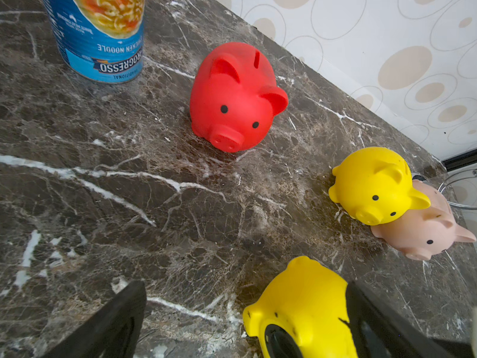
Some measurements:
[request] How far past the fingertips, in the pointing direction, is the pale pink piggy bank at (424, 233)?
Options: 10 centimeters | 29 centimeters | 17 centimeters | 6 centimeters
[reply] 17 centimeters
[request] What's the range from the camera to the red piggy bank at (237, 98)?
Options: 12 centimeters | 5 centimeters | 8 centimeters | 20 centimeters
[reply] 20 centimeters
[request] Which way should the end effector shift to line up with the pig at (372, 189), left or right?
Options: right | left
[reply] right
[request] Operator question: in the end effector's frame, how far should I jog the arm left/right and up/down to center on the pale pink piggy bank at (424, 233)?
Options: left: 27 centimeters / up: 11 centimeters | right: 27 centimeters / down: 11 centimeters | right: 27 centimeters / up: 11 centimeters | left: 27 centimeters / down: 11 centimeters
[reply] right: 27 centimeters / down: 11 centimeters
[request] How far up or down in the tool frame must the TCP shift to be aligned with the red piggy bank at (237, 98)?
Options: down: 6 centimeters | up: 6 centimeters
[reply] up: 6 centimeters
